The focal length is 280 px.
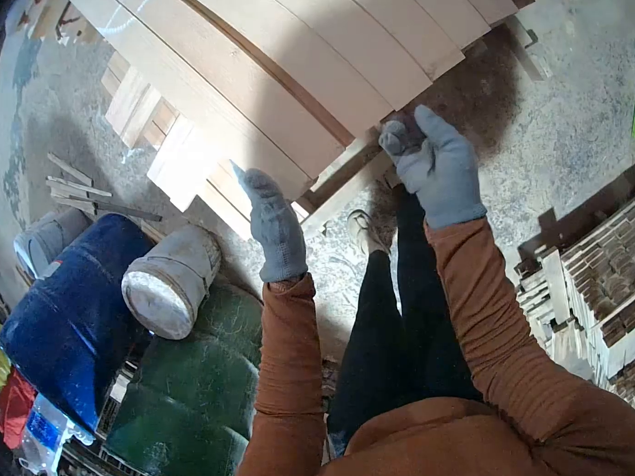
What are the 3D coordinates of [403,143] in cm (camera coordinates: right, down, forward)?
(8.1, -9.3, 25.5)

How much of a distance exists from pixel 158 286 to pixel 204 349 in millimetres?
299

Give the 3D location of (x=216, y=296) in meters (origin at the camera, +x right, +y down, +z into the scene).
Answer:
(-0.438, 0.240, 1.129)

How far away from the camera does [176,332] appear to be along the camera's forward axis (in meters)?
0.913

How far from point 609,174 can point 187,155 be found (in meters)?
1.569

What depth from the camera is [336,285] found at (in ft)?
3.948

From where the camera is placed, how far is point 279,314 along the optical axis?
283mm

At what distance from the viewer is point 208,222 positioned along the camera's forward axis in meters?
1.118

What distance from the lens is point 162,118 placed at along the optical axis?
20.79 inches

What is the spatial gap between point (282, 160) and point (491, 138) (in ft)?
2.701

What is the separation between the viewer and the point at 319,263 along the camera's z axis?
1149 millimetres

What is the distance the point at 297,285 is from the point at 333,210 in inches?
25.40

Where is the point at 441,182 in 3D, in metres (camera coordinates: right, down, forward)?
(0.107, -0.051, 0.228)

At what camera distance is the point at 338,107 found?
0.766 ft

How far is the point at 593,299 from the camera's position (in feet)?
2.025

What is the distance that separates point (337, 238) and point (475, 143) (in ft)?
1.995

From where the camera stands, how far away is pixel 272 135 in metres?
0.256
